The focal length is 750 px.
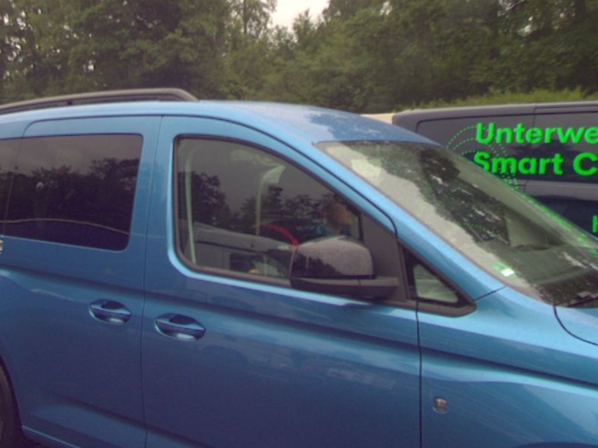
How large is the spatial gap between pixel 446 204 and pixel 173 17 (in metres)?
56.9

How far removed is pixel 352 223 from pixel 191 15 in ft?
200

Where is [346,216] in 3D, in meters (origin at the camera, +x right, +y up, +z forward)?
(0.15, 0.03, 2.61)

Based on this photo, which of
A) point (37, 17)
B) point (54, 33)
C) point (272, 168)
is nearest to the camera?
point (272, 168)

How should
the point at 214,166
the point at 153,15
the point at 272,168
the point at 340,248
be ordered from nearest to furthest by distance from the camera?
the point at 272,168 → the point at 214,166 → the point at 340,248 → the point at 153,15

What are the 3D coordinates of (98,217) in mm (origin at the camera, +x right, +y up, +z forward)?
(-828, 20, 3057)

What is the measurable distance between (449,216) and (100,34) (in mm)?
59725

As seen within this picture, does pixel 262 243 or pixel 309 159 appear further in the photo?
pixel 262 243

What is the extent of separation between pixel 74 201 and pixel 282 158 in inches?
39.1

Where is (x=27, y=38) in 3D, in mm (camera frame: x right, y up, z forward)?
(-27078, 18168, 71625)

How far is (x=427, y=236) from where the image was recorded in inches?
147

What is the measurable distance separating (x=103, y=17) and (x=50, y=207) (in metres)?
53.8

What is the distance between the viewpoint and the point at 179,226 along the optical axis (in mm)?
3410

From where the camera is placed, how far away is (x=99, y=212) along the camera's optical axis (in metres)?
3.07

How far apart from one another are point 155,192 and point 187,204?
0.53ft

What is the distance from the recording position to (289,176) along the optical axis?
108 inches

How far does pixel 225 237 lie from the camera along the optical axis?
352 cm

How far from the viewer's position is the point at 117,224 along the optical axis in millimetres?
3144

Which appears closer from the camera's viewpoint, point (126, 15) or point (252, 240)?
point (252, 240)

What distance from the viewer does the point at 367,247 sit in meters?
3.90

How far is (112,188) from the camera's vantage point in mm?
3135

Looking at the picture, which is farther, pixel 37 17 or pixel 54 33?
pixel 37 17

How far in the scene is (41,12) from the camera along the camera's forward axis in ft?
227
